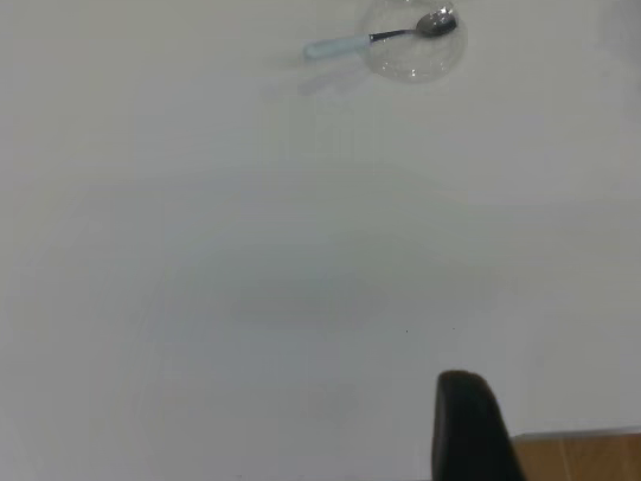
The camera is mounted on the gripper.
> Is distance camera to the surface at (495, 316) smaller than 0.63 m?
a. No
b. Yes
b. Yes
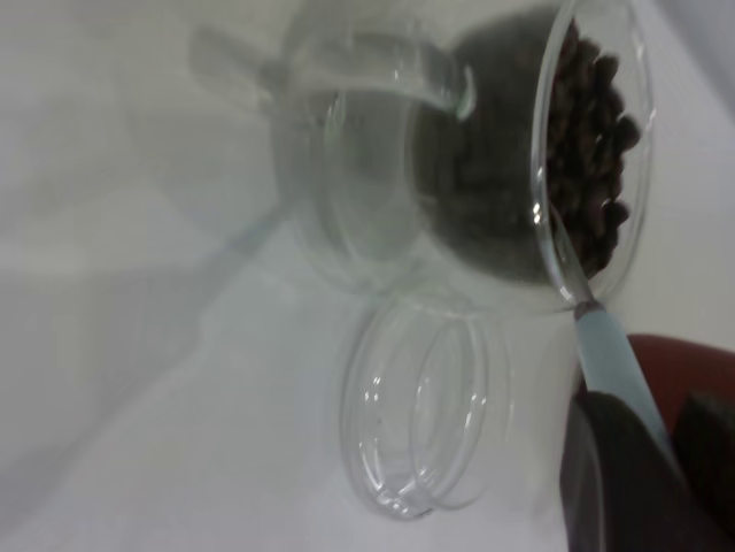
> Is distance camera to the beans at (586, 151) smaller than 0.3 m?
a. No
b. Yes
b. Yes
